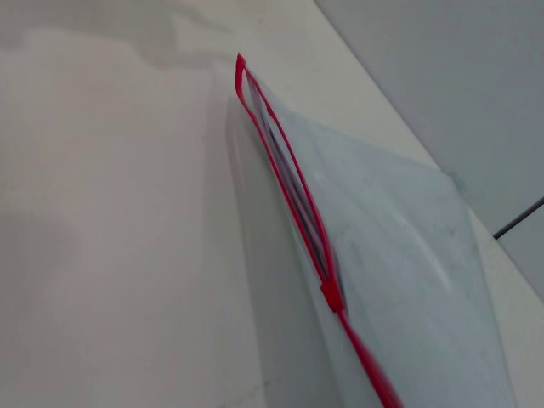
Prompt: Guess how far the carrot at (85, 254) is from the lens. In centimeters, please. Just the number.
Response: Not in frame

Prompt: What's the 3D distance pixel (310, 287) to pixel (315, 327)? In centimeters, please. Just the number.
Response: 2.6

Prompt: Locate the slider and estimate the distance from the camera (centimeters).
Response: (331, 296), 31.4 centimetres

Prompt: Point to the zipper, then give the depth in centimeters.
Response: (285, 161), 36.8 centimetres

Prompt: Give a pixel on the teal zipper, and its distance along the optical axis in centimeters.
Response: Teal zipper not found

